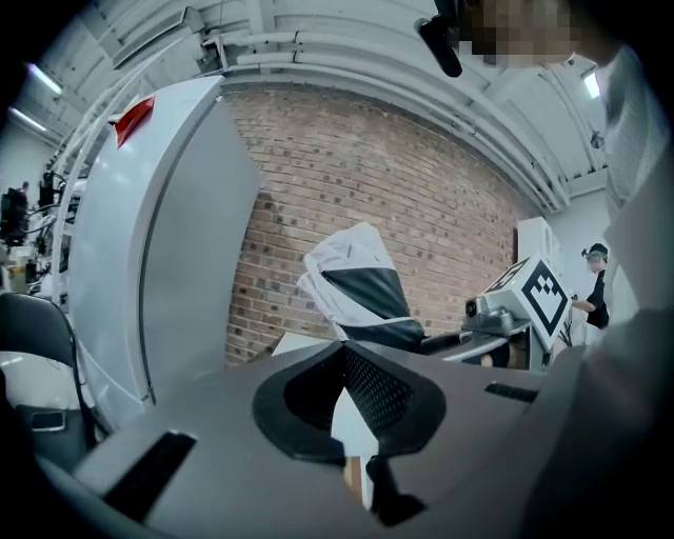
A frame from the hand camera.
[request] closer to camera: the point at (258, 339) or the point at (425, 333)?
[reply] The point at (258, 339).
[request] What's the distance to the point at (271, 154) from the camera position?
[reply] About 80 centimeters.
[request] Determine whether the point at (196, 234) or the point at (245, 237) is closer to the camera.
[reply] The point at (196, 234).
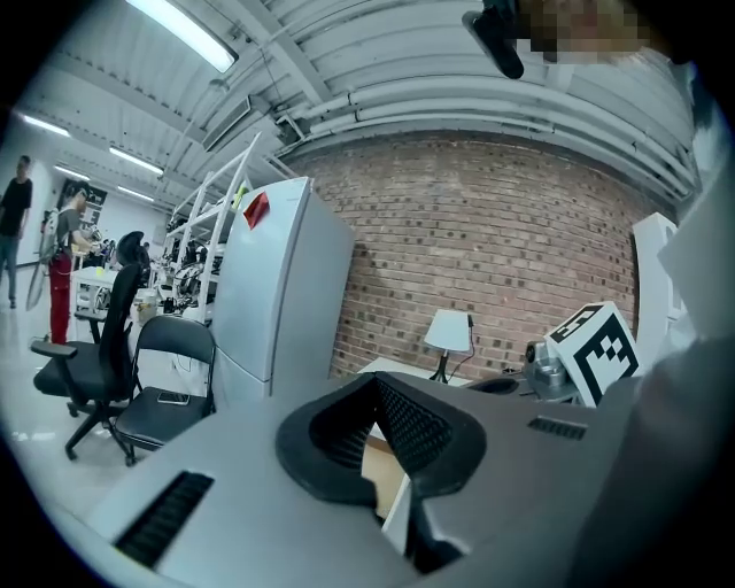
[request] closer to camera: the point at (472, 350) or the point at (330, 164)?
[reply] The point at (472, 350).
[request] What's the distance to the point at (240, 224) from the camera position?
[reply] About 75 centimeters.
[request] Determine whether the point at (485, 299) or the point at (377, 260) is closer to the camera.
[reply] The point at (485, 299).
